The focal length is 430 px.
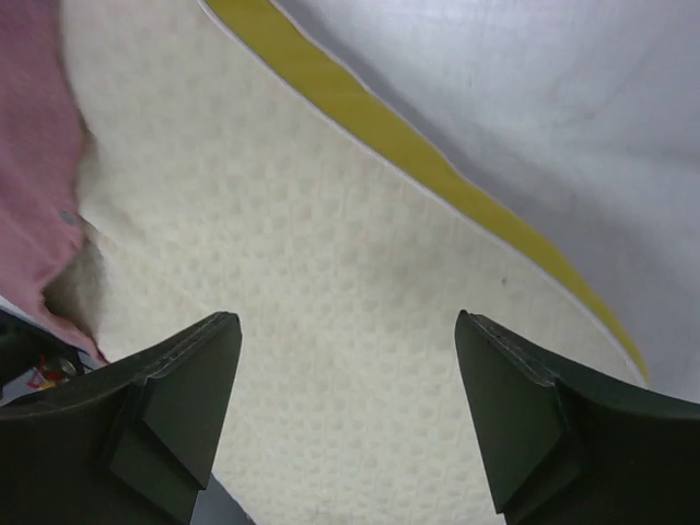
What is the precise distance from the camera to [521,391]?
9.3cm

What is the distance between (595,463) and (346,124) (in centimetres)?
17.1

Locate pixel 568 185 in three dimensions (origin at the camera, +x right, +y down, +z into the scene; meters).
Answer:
(0.115, -0.039, 0.222)

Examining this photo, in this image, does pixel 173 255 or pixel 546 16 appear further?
pixel 173 255

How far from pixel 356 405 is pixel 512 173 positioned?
162 millimetres

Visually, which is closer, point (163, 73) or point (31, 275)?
point (163, 73)

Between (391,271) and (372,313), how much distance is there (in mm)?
28

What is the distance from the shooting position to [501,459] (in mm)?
106

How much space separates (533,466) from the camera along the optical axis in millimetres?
88

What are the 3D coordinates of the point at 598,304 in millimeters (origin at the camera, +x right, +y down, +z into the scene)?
(116, 20, 198)

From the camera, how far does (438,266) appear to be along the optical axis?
0.672 feet

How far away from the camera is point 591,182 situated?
0.710ft

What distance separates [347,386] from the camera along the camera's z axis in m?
0.260

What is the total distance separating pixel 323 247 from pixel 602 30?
0.162 meters

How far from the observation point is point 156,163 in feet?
0.807

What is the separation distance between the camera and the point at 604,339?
0.182 m

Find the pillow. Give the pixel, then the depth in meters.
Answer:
[329,242], 0.225 meters
